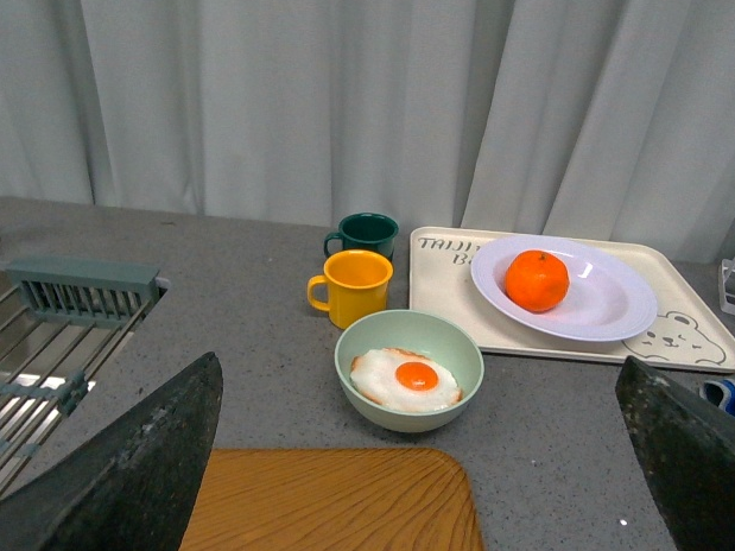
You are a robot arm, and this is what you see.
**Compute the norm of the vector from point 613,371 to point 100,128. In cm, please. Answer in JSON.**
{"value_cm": 78.3}

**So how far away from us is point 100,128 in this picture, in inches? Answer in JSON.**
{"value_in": 28.6}

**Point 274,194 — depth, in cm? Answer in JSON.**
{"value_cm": 74.2}

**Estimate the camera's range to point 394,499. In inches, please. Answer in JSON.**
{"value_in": 14.0}

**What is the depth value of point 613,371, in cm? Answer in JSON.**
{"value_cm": 50.8}

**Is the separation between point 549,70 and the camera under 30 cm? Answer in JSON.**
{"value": false}

